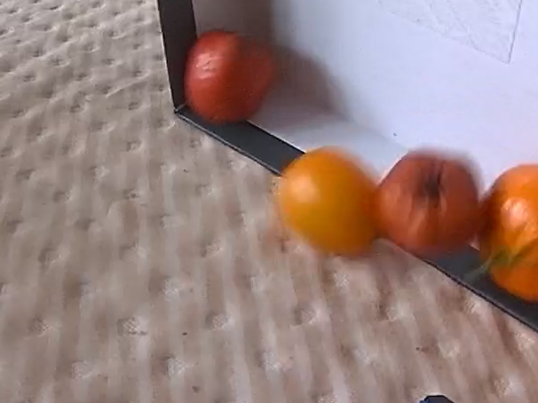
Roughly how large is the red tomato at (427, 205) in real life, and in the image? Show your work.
Real size ≈ 3.0 cm
Edge pixels: (419, 151), (435, 254)
Apparent size = √((435 − 419)² + (254 − 151)²) = 104 px
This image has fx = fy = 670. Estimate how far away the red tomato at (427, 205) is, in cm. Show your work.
Distance = focal length × real size ÷ apparent size = 670 × 3.0 ÷ 104 = 19.3 cm
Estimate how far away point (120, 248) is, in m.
0.210
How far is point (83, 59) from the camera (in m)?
0.310
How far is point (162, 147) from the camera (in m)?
0.252
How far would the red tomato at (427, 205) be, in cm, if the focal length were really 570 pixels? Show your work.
Distance = focal length × real size ÷ apparent size = 570 × 3.0 ÷ 104 = 16.4 cm
